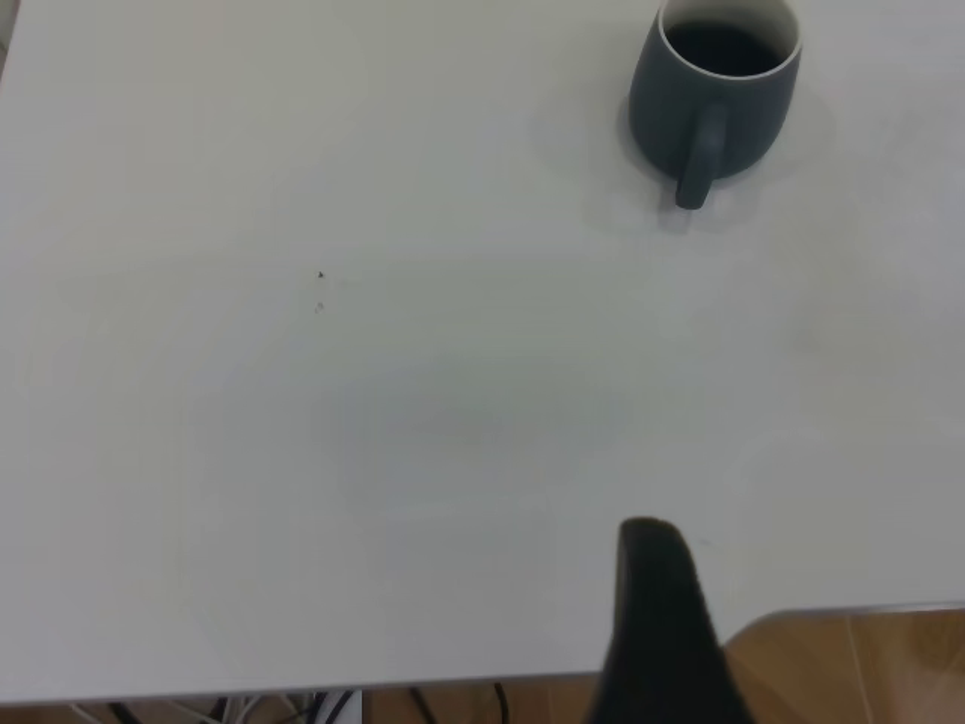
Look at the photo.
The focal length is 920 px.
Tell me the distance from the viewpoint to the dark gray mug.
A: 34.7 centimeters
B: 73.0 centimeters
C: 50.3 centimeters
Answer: C
